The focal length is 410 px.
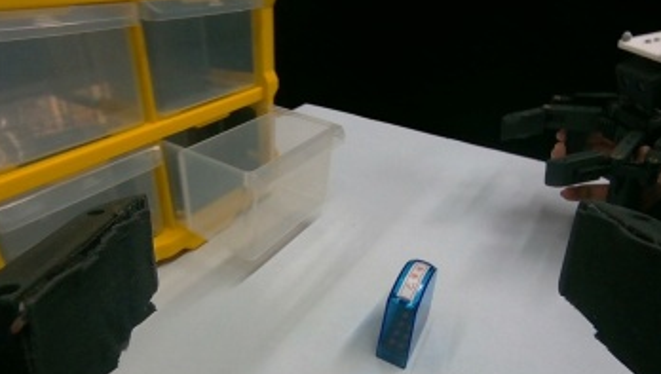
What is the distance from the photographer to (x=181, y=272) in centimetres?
33.9

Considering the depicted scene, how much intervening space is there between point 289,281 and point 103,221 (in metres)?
0.270

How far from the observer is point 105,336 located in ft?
0.233

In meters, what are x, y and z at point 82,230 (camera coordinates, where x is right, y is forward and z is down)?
(-0.045, 0.072, 0.008)

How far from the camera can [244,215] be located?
29.9 centimetres

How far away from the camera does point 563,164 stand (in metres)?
0.313

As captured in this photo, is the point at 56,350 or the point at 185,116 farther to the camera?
the point at 185,116

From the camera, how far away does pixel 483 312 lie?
31.8 cm

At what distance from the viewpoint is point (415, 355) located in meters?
0.280

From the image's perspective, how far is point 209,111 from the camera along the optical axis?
1.126 feet

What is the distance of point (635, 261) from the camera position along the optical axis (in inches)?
2.91

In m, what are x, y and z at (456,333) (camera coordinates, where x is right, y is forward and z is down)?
(0.092, 0.300, 0.107)

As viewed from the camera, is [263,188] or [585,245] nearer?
[585,245]

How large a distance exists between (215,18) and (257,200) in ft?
0.494

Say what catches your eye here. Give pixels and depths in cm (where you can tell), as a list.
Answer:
- blue box (407, 312): 24.9 cm
- clear drawer (255, 185)

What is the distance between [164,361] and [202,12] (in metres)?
0.246

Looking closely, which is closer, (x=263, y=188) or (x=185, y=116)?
(x=263, y=188)

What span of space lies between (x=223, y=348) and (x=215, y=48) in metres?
0.231
